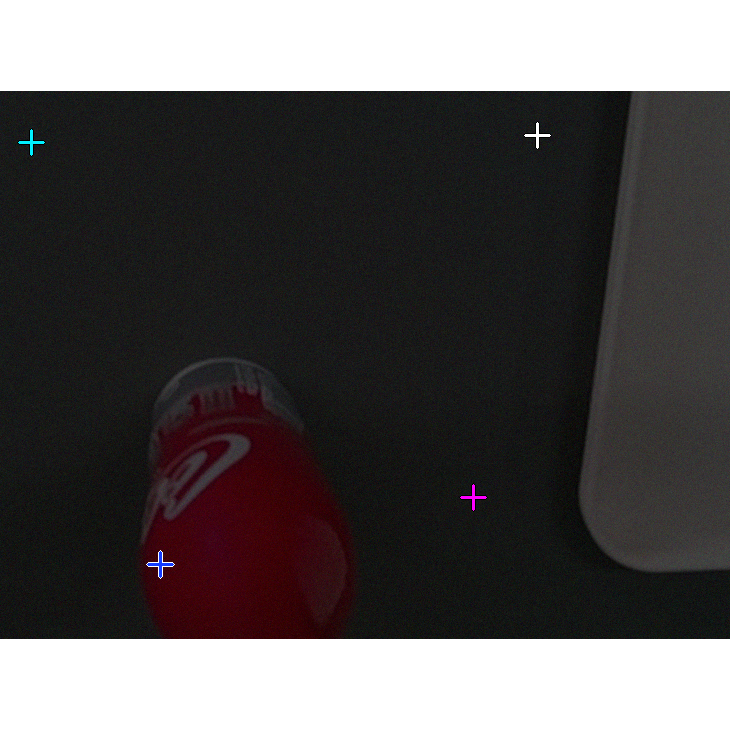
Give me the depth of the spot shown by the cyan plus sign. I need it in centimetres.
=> 27.9 cm
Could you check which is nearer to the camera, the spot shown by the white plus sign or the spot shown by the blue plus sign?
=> the spot shown by the blue plus sign
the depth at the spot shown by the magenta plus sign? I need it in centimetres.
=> 34.7 cm
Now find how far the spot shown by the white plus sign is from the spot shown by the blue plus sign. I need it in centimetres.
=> 20.1 cm
